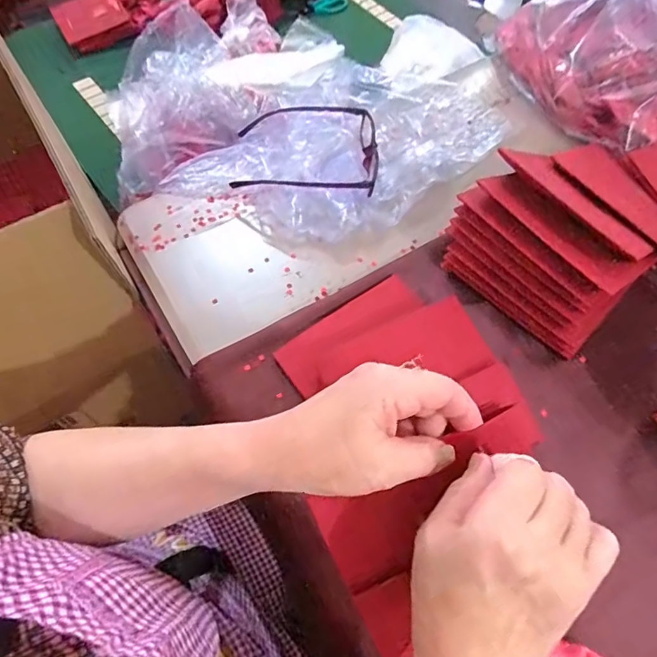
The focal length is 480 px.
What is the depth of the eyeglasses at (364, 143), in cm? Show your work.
Opposite edges: (239, 137), (377, 144)
Real size ~ 14.8 cm
Apparent size = sqrt((377 - 239)**2 + (144 - 137)**2) = 138 px
Depth = focal length * real size / apparent size = 480 * 14.8 / 138 = 51.5 cm
